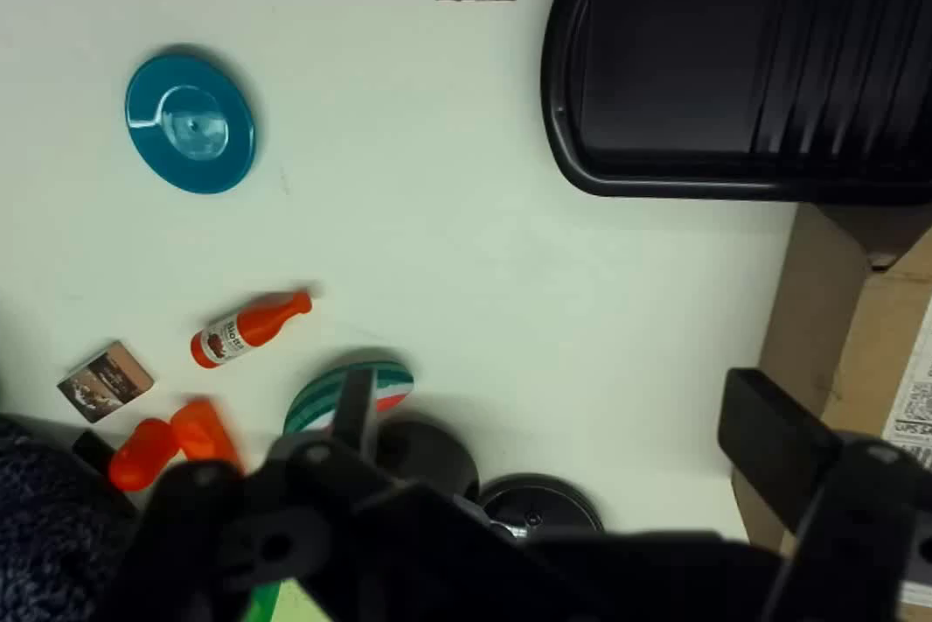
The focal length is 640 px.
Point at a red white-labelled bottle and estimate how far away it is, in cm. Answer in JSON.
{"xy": [249, 327], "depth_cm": 50.5}
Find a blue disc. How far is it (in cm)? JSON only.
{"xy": [187, 115], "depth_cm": 46.4}
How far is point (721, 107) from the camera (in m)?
0.394
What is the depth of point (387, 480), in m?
0.106
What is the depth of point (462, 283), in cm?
48.8
